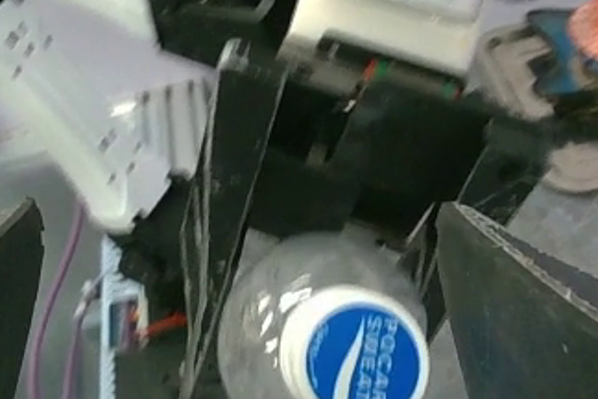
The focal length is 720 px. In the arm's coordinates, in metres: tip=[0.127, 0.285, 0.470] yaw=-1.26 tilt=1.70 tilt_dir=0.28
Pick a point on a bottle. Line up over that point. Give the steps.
Bottle: at (320, 342)
Going straight down, the gripper lands at: (283, 351)
Offset right in the image ≈ 0.012 m
Offset up in the image ≈ -0.015 m
Image right, in the arm's axes = (cos(yaw), sin(yaw)) = (cos(-1.26), sin(-1.26)) = (0.306, -0.952)
Image up, in the arm's axes = (-sin(yaw), cos(yaw)) = (0.952, 0.306)
Move = offset right × image right + offset up × image up = 0.012 × (0.306, -0.952) + (-0.015) × (0.952, 0.306) = (-0.011, -0.016) m
Target = tip + move = (0.127, 0.285) + (-0.011, -0.016) = (0.116, 0.269) m
Distance to move = √((-0.011)² + (-0.016)²) = 0.019 m
Already lined up (within 0.02 m)? 0.019 < 0.02, so yes
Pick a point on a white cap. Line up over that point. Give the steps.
White cap: at (353, 361)
Going straight down, the gripper lands at: (283, 351)
Offset right in the image ≈ 0.018 m
Offset up in the image ≈ -0.018 m
Image right, in the arm's axes = (cos(yaw), sin(yaw)) = (cos(-1.26), sin(-1.26)) = (0.306, -0.952)
Image up, in the arm's axes = (-sin(yaw), cos(yaw)) = (0.952, 0.306)
Move = offset right × image right + offset up × image up = 0.018 × (0.306, -0.952) + (-0.018) × (0.952, 0.306) = (-0.012, -0.023) m
Target = tip + move = (0.127, 0.285) + (-0.012, -0.023) = (0.115, 0.262) m
Distance to move = √((-0.012)² + (-0.023)²) = 0.026 m
Already lined up (within 0.02 m)? 0.026 ≥ 0.02, so no
